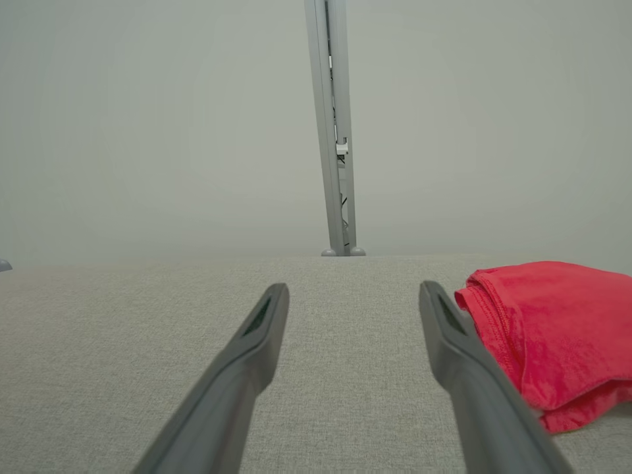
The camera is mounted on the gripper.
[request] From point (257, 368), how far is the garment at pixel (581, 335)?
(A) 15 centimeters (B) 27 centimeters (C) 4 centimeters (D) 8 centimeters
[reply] B
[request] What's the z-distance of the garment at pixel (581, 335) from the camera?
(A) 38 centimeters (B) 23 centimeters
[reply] B
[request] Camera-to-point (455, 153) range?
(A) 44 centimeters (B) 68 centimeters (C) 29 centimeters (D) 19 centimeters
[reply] B
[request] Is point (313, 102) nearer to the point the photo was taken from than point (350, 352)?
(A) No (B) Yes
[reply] A
